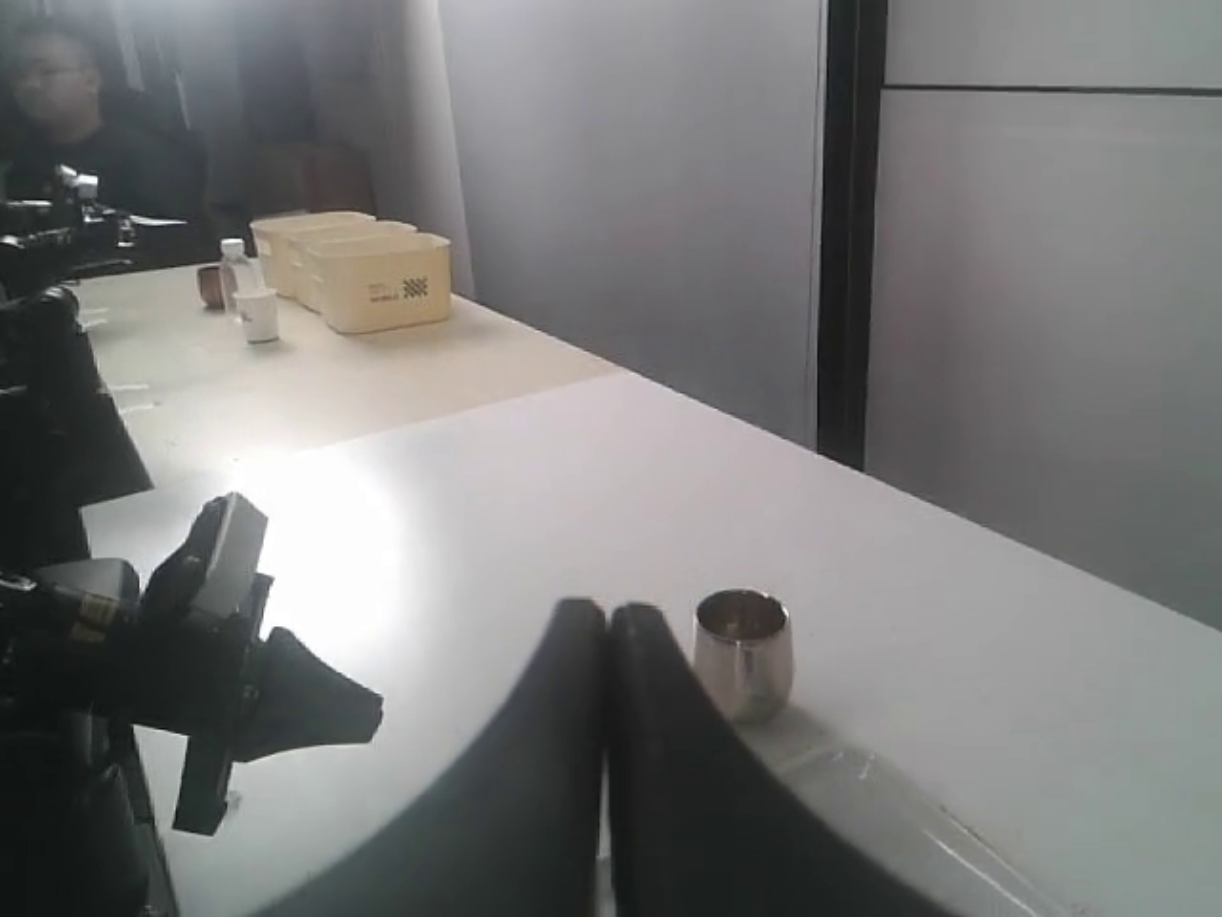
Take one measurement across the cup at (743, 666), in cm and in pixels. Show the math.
True size ≈ 9.3 cm
Endpoints: (743, 589), (743, 723)
Size in pixels = 723 - 589 = 134 px
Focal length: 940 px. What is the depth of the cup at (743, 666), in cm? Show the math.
Distance from the camera = focal length * true size / size in pixels = 940 * 9.3 / 134 = 65.2 cm
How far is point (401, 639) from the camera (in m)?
0.803
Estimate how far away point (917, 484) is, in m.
1.474
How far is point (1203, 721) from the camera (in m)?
0.664
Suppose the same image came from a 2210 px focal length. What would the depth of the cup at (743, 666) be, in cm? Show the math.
Distance from the camera = focal length * true size / size in pixels = 2210 * 9.3 / 134 = 153.4 cm
